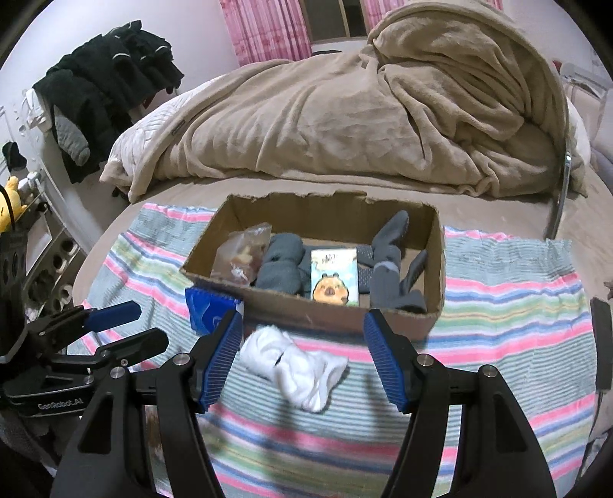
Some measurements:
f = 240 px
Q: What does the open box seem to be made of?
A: Brown cardboard
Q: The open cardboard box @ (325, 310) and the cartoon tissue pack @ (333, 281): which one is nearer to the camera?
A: The open cardboard box.
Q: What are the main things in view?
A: Tan blanket, open box, rolled grey and white cloth items, small packs, striped sheet, dark clothes, pink curtains, robot grippers
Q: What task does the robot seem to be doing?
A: Sorting small items into a box
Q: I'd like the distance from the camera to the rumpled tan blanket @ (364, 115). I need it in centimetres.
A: 35.2 centimeters.
